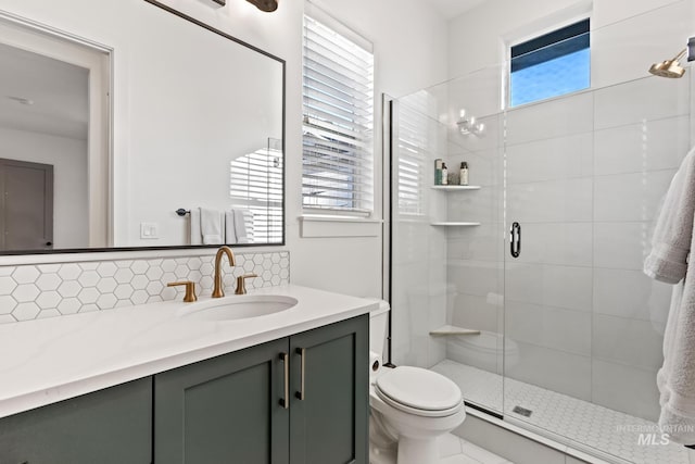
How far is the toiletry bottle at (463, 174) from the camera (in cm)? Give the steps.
Edge pixels: (464, 161), (463, 185)
Actual size ≈ 18.0 cm
Size in pixels = √((464 - 463)² + (185 - 161)²) = 24 px
Focal length ≈ 330 px
Distance = focal length × actual size / size in pixels = 330 × 18.0 / 24 = 247.5 cm
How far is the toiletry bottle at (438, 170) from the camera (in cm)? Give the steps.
Edge pixels: (438, 158), (437, 185)
Actual size ≈ 20.4 cm
Size in pixels = √((438 - 437)² + (185 - 158)²) = 27 px
Distance = focal length × actual size / size in pixels = 330 × 20.4 / 27 = 249.3 cm
